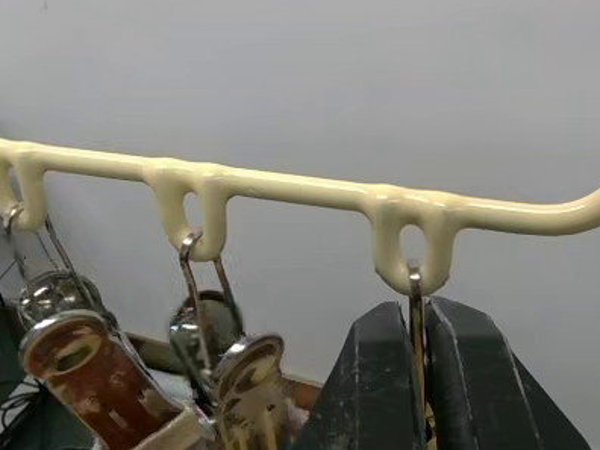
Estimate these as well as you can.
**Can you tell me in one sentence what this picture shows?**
A cream-coloured rail with loops runs across a plain grey wall, with worn metal clips hanging from it and dark gripper fingers reaching up at one of the loops.

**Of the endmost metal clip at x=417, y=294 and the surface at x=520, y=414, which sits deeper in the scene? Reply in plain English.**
The endmost metal clip at x=417, y=294 is farther.

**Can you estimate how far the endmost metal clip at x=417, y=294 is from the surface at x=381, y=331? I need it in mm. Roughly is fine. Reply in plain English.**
I'd say 19 mm.

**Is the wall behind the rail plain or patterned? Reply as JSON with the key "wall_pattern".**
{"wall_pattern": "plain"}

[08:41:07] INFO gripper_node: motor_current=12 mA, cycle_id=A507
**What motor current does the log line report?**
The log line reports a motor current of 12 mA.

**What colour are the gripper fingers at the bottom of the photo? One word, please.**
Black

